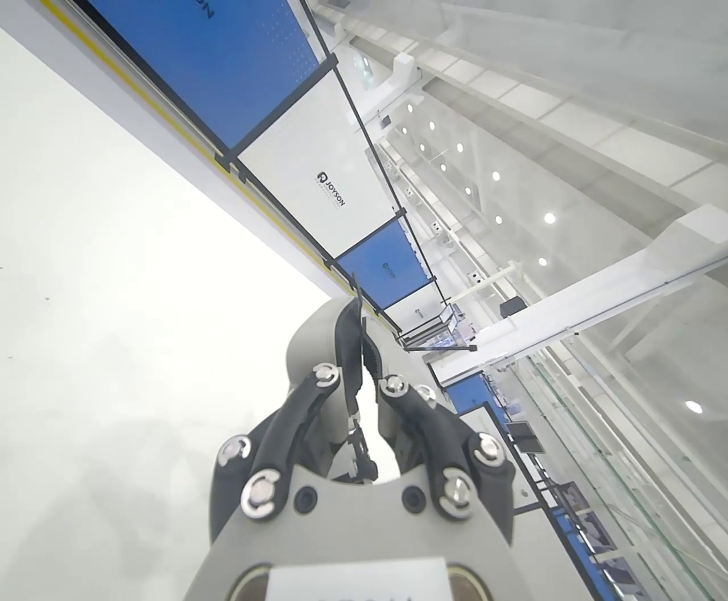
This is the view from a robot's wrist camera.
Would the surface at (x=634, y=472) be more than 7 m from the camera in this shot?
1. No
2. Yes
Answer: 1. No
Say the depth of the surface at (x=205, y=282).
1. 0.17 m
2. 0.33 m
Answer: 2. 0.33 m
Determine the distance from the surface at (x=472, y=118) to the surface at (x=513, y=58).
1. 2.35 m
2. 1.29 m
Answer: 2. 1.29 m
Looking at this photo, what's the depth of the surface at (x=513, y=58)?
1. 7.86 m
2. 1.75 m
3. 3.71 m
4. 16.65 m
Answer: 3. 3.71 m
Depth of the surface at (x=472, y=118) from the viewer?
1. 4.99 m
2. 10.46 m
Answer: 1. 4.99 m
